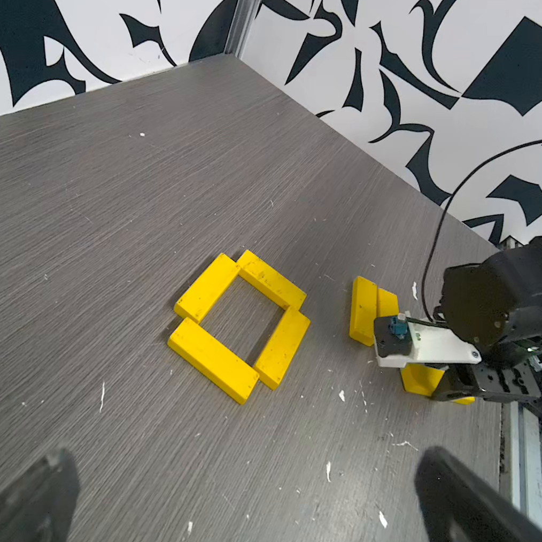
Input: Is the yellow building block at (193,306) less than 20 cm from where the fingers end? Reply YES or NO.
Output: NO
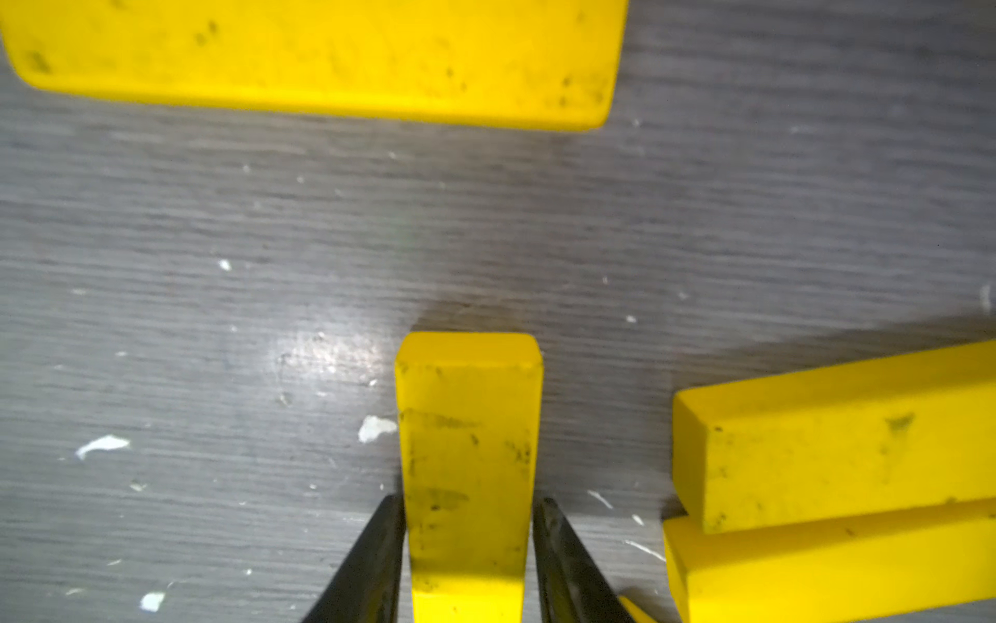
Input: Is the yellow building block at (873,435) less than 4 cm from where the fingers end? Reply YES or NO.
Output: NO
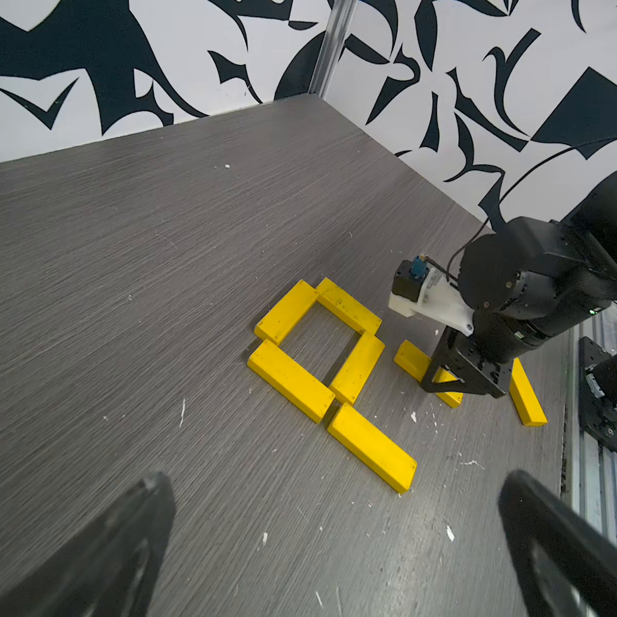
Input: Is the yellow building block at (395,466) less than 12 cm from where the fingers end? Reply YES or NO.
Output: NO
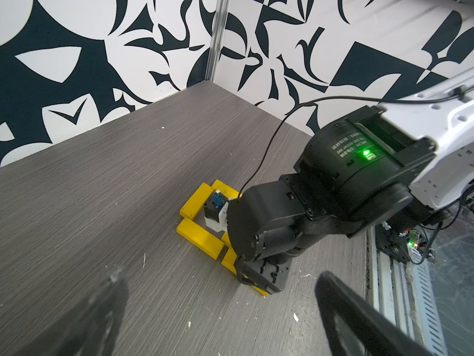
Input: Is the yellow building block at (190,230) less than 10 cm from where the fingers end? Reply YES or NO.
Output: NO
